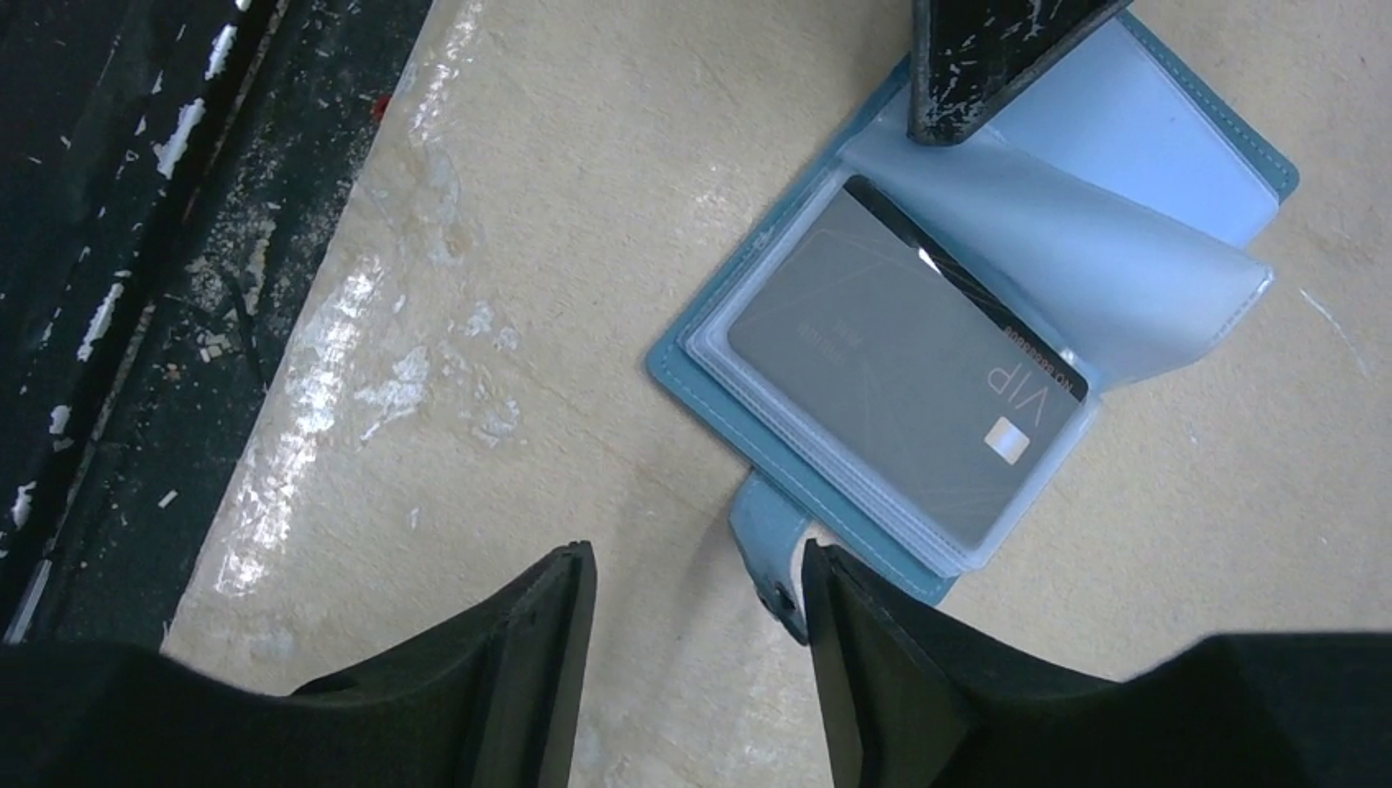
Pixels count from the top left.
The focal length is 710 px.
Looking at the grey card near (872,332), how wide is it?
Something like 5.2cm.
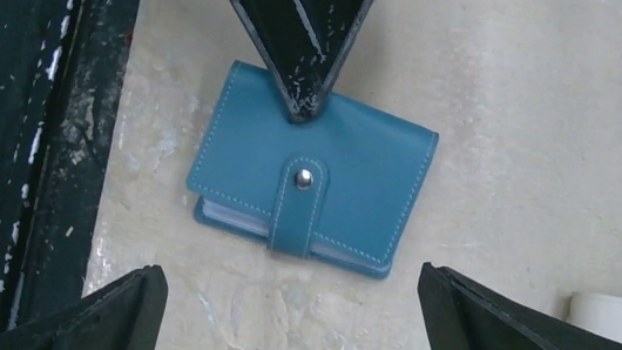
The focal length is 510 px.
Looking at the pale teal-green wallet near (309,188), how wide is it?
Something like 10.5cm.
